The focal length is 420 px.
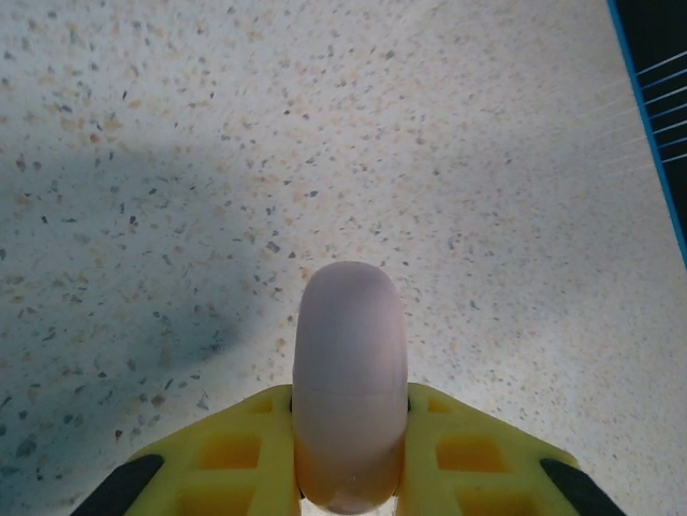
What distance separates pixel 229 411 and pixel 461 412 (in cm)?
4.4

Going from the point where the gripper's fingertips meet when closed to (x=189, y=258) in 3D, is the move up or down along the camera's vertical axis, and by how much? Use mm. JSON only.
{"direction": "up", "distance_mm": 34}

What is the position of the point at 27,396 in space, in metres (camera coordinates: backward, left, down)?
(-0.097, 0.074, 0.033)

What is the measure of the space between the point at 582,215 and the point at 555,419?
0.155 m

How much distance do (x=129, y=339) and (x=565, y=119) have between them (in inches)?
13.28

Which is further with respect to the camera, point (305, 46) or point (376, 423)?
point (305, 46)

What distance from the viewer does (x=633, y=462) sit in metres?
0.288

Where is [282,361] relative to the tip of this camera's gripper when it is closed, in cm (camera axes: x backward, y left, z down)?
(-4.6, 2.1, 0.0)

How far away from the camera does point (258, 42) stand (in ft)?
0.511

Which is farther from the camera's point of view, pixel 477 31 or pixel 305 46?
pixel 477 31

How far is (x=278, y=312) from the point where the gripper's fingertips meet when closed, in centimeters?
5.6

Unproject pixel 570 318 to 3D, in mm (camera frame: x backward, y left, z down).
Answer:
(-269, -147, 40)

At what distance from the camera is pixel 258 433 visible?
2.83 inches

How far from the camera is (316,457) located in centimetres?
7.1

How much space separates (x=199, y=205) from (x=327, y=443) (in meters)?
0.088

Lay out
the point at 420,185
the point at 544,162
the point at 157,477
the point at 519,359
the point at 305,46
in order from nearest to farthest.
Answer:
the point at 157,477 < the point at 305,46 < the point at 420,185 < the point at 519,359 < the point at 544,162

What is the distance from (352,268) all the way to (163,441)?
4.5cm

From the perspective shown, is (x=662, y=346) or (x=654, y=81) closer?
(x=662, y=346)

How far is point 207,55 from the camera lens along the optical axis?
0.466ft

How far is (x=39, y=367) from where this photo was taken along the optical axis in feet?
0.326

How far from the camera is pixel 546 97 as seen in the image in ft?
1.013

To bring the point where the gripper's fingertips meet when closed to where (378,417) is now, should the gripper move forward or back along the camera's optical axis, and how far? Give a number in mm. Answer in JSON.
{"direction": "back", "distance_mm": 24}

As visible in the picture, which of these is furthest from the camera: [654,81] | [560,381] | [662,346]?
[654,81]

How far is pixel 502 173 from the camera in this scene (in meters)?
0.249

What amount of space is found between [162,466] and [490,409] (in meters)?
0.174

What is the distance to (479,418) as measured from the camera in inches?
3.05

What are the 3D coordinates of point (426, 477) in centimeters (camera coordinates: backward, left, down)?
(-6.4, -1.3, 3.4)
